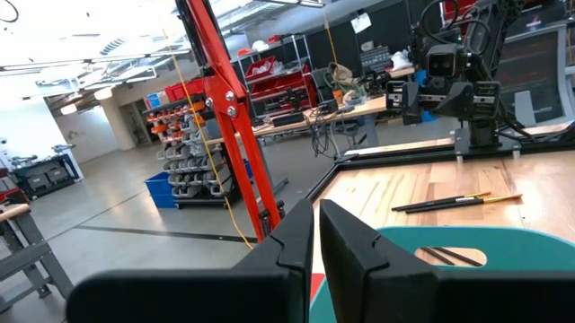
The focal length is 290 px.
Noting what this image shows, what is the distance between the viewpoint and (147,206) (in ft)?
12.702

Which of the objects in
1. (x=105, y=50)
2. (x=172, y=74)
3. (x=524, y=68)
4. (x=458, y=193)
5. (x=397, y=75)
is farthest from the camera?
(x=172, y=74)

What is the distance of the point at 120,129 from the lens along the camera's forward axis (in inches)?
228.44

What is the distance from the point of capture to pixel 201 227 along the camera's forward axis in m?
2.804

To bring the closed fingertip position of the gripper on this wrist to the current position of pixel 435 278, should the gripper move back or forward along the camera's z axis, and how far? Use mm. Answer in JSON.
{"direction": "back", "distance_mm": 74}

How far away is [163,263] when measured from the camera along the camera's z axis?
2.351 meters

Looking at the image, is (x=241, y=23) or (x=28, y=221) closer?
(x=28, y=221)

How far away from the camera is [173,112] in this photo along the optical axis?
303.8 cm

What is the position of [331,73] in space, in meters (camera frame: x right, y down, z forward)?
(0.448, -0.991, 3.164)

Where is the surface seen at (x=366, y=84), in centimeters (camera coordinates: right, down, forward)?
(74.4, -77.5, 283.7)

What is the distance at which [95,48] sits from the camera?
4859 mm

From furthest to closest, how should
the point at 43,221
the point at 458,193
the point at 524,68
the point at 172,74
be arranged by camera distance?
the point at 172,74 > the point at 43,221 > the point at 524,68 > the point at 458,193

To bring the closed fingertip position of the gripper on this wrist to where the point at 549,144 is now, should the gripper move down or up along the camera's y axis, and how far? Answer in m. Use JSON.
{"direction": "up", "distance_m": 0.059}

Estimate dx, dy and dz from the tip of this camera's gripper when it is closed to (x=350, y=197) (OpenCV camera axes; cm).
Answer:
(13.0, 5.9, 55.9)

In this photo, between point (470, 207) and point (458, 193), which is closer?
point (470, 207)

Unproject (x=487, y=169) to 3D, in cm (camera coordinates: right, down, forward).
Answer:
(41.7, 1.1, 60.8)

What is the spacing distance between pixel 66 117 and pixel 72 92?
488mm

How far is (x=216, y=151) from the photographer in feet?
9.918

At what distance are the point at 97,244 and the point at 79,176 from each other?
3.494 meters

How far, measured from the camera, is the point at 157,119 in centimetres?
325.6

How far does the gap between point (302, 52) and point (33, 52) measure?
4.219 metres

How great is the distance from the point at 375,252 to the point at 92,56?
615.5 cm

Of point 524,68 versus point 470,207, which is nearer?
point 470,207

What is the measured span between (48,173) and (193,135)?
4516 mm

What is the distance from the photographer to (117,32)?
4.782 meters

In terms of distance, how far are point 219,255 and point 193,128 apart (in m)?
1.309

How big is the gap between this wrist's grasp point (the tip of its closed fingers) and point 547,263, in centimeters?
23.7
